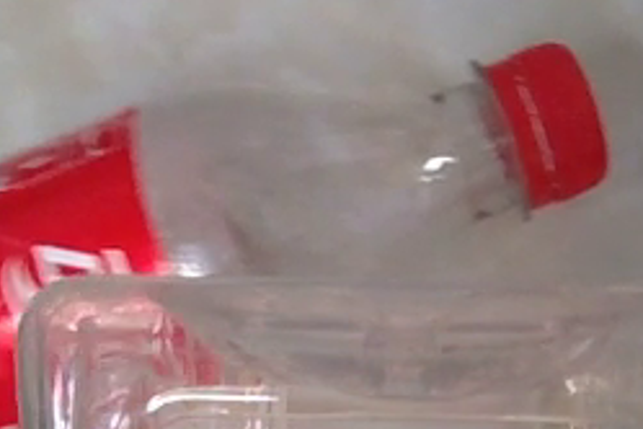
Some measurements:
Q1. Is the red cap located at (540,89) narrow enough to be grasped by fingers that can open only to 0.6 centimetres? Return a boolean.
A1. False

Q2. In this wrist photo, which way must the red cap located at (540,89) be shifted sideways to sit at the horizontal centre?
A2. Left.

